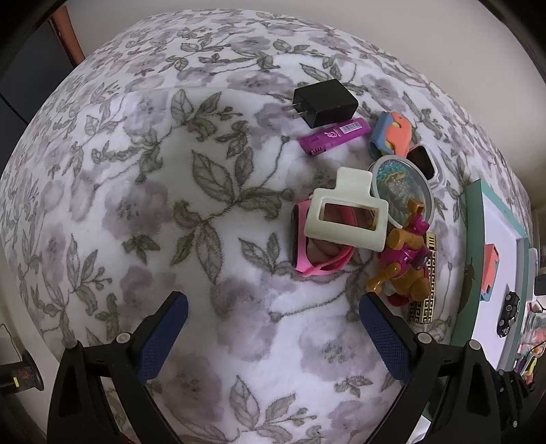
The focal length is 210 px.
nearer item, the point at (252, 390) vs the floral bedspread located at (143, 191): the point at (252, 390)
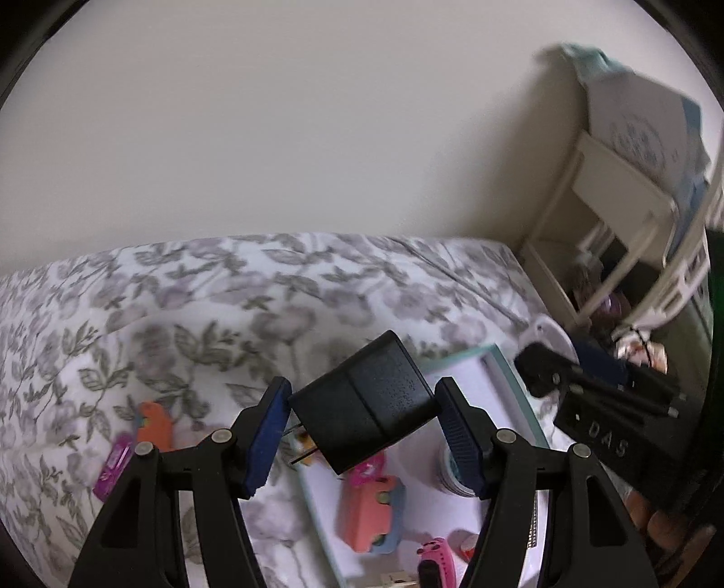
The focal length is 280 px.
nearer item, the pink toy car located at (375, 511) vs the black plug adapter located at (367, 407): the black plug adapter
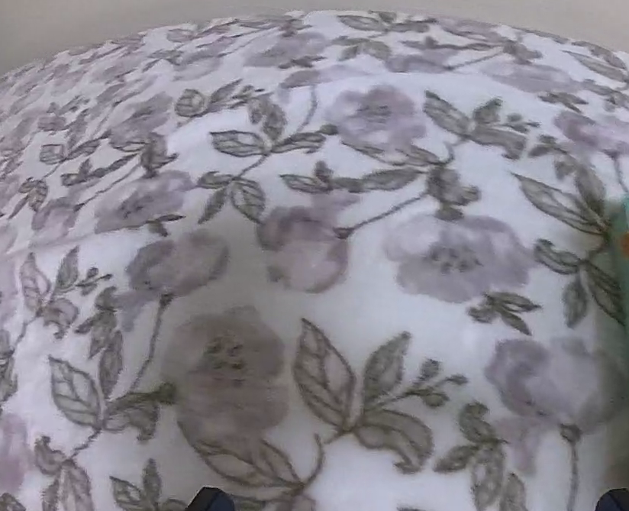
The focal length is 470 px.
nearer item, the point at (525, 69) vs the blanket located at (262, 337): the blanket located at (262, 337)
